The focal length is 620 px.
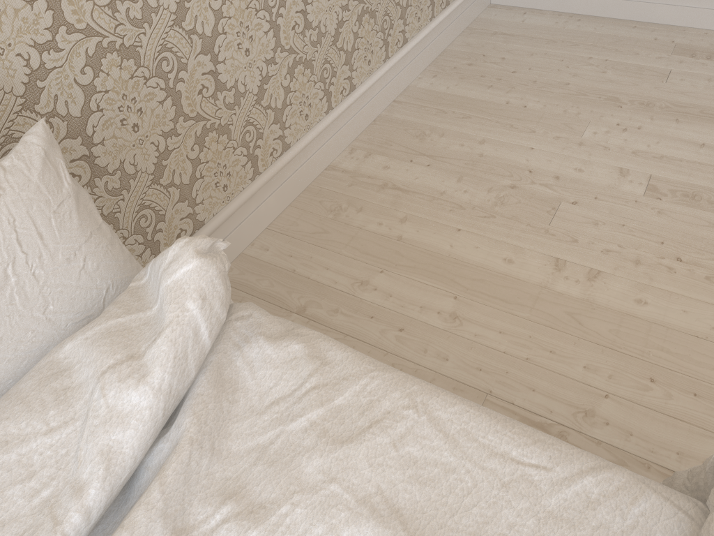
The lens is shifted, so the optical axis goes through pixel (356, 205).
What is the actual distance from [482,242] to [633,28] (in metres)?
1.45

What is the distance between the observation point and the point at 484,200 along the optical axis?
5.76 feet

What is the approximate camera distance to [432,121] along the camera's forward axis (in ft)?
6.92

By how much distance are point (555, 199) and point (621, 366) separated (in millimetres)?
564

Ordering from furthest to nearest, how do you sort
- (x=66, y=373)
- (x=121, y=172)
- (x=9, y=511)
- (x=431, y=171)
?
(x=431, y=171) → (x=121, y=172) → (x=66, y=373) → (x=9, y=511)

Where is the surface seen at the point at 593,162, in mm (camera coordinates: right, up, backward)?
(710, 129, -1844)

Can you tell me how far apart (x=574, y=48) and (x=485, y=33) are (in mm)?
378

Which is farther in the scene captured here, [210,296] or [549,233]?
[549,233]

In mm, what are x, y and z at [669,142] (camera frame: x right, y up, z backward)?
(961, 196, -1892)

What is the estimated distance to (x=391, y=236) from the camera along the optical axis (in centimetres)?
168

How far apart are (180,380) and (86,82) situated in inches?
27.2

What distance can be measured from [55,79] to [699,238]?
1511 millimetres

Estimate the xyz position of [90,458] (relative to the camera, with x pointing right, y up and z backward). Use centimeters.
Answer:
(-27, -26, -63)

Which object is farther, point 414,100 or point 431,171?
point 414,100

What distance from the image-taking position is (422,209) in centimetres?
175

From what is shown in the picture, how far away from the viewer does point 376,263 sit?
1600mm

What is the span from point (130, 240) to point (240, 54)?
51cm

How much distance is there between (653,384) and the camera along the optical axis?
125 cm

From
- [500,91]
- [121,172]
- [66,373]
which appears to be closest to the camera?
[66,373]

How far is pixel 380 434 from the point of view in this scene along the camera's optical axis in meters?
0.69

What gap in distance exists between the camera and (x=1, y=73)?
1.00 m

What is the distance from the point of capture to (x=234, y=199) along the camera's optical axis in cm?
161

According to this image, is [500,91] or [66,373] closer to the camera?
[66,373]
